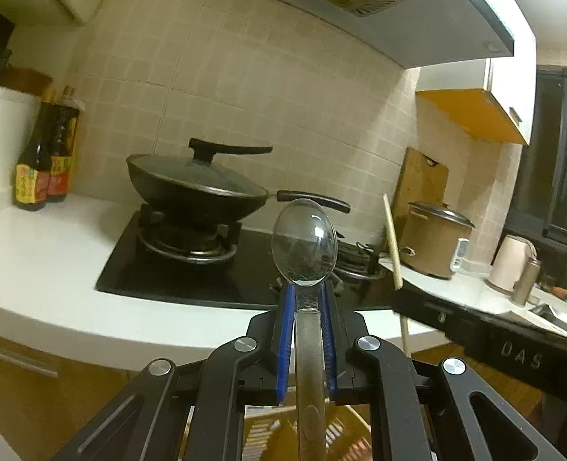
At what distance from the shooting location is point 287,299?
0.360 feet

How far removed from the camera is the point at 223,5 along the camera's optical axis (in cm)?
64.4

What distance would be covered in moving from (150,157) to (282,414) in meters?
0.505

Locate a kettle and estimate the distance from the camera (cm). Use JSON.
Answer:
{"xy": [510, 263], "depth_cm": 85.9}

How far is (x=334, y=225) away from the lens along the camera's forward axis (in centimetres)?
104.0

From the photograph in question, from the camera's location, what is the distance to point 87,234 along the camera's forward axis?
458 millimetres

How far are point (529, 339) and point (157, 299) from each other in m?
0.394

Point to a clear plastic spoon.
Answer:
[304, 242]

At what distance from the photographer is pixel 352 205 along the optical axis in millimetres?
1042

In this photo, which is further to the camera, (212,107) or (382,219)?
(382,219)

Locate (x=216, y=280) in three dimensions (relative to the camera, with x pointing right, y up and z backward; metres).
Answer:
(-0.115, -0.085, -0.458)

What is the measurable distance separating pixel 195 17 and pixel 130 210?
0.615m

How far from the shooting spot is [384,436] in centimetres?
4.3

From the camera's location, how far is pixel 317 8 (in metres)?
0.712

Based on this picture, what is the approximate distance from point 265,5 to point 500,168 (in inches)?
52.30

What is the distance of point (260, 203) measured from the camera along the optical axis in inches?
21.86

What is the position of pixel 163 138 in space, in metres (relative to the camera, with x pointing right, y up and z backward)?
(-0.361, 0.268, -0.734)

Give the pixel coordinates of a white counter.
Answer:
[30,257]

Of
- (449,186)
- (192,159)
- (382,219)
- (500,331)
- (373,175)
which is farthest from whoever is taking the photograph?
(449,186)

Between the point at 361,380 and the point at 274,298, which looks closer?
the point at 361,380
